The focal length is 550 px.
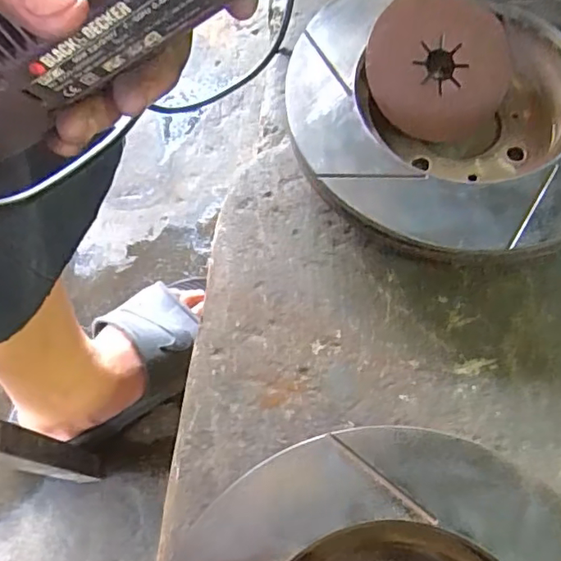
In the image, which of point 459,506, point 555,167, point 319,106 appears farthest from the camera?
point 319,106

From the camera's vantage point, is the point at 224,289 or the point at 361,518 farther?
the point at 224,289

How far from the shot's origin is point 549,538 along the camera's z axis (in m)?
0.268

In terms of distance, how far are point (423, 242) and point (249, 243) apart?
12.7 centimetres

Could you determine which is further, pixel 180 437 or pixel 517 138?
pixel 517 138

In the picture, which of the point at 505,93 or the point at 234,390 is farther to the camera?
the point at 505,93

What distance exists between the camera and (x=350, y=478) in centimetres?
29.1

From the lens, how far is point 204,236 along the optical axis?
26.69 inches

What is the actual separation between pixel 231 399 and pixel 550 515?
0.642 feet

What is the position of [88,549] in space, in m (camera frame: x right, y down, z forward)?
(-0.191, 0.268, 0.540)

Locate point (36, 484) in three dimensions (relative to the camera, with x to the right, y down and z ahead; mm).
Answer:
(-257, 215, 577)

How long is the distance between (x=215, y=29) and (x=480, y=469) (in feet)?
2.323

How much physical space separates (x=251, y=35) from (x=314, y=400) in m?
0.617

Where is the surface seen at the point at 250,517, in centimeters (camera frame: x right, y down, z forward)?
(-1.6, 12.7, 28.9)

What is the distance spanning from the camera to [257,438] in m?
0.347

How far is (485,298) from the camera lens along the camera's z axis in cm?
37.5

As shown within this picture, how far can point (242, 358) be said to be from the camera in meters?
0.372

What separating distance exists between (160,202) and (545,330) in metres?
0.494

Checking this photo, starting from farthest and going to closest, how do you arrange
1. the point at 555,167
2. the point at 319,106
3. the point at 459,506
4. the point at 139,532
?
the point at 139,532 > the point at 319,106 > the point at 555,167 > the point at 459,506

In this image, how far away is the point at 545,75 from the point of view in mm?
412

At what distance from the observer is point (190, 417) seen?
1.187 feet

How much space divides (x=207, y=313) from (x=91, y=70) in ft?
0.795

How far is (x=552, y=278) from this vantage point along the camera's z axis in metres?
0.380
